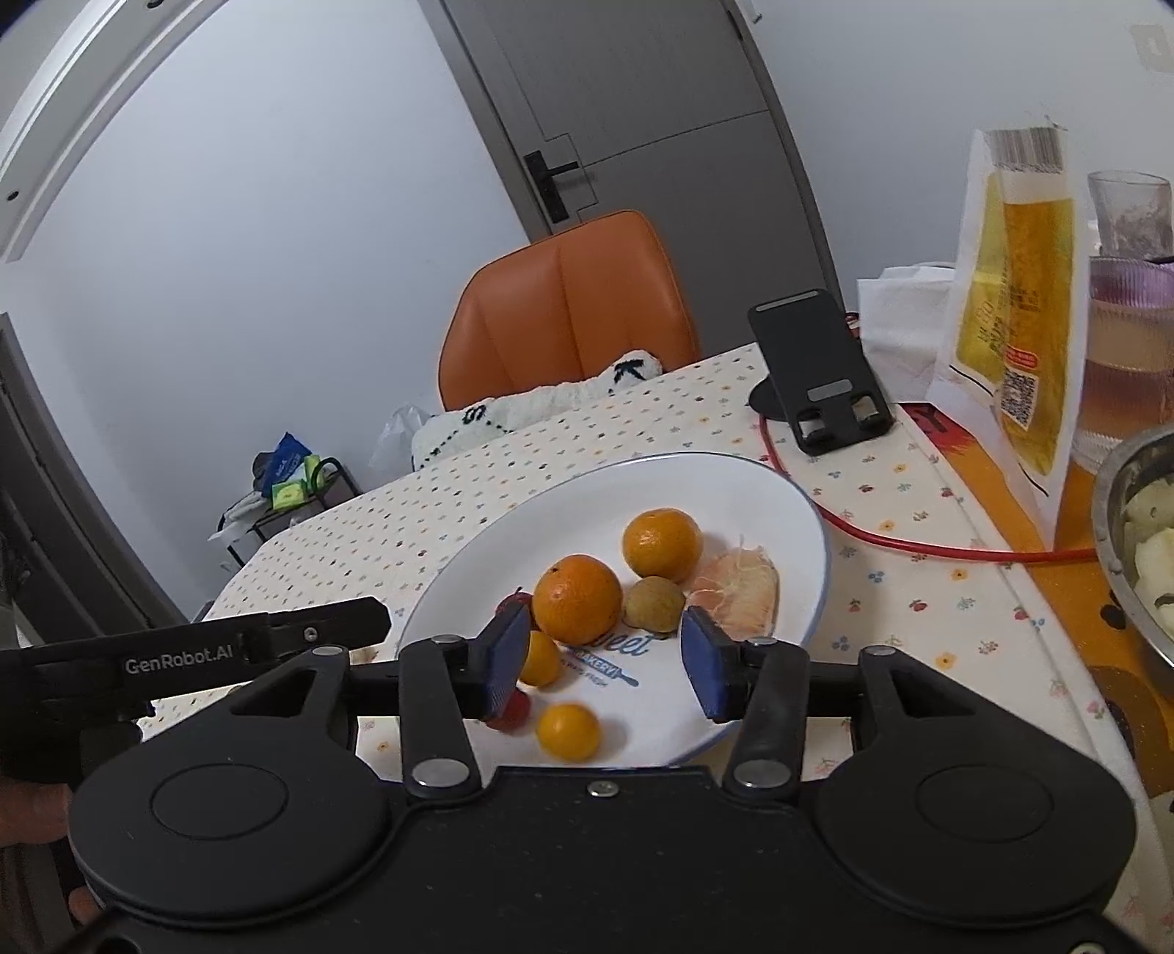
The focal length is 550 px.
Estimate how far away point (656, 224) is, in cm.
154.7
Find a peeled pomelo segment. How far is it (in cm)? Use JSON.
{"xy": [737, 592], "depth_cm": 22.0}
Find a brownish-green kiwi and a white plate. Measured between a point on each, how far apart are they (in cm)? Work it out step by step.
Brownish-green kiwi: pixel (654, 602), depth ≈ 23.4 cm
White plate: pixel (799, 514), depth ≈ 22.8 cm
Offset in the image plane ≈ 7.4 cm
Depth offset = 23.4 - 22.8 = 0.6 cm
Distance = √(offset in the image plane² + depth offset²) = √(7.4² + 0.6²) = 7.4 cm
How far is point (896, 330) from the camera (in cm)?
30.1
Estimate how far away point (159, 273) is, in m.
1.519
